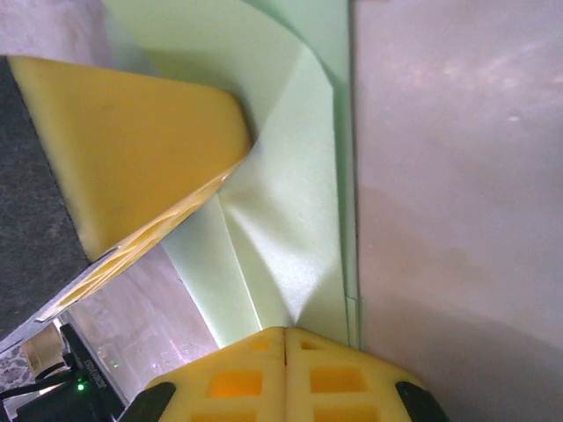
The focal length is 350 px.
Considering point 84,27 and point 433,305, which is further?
point 84,27

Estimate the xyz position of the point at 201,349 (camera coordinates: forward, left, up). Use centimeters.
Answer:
(14.1, 3.3, -5.5)

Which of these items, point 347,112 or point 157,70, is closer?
point 347,112

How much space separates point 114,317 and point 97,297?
0.03 meters

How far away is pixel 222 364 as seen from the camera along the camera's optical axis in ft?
0.23

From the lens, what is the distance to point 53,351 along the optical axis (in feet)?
1.46

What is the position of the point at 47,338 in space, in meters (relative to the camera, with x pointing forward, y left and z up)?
(0.455, 0.311, -0.165)

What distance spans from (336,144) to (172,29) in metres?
0.06

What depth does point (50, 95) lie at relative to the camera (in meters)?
0.05

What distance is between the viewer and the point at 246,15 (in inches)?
2.76

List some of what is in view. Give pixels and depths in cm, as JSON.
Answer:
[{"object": "paper", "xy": [290, 220], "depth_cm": 8.0}]

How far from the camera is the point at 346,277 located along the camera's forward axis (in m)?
0.07

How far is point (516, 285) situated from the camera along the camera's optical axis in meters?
0.05

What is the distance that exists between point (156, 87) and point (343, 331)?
63mm

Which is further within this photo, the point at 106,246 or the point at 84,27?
the point at 84,27

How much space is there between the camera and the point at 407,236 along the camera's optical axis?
0.06 m

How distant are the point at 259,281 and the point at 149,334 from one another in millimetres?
119

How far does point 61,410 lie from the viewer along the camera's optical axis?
0.31 metres
